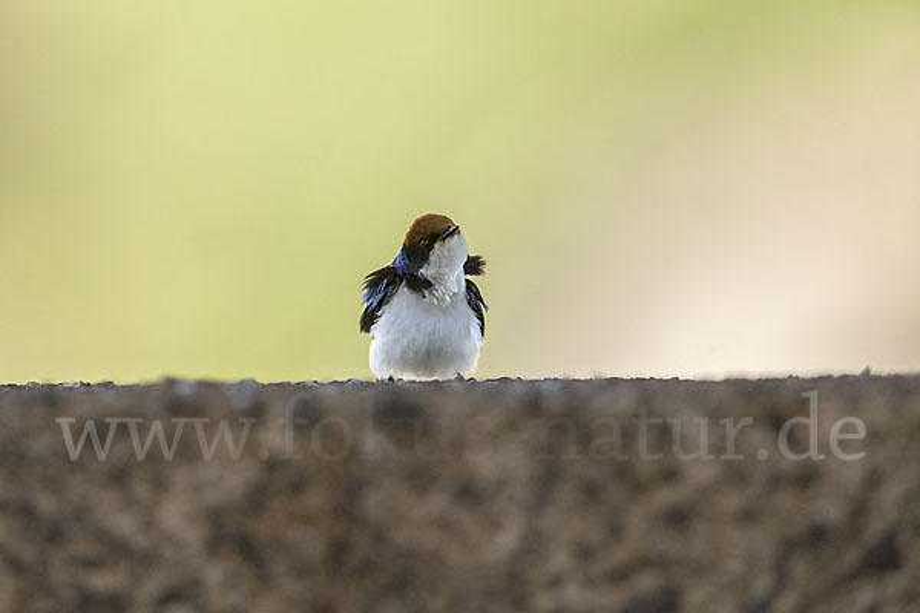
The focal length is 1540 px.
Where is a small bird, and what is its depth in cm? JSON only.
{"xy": [425, 305], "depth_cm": 69.0}
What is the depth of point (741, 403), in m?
0.382
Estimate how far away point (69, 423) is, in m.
0.382
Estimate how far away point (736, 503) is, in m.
0.383
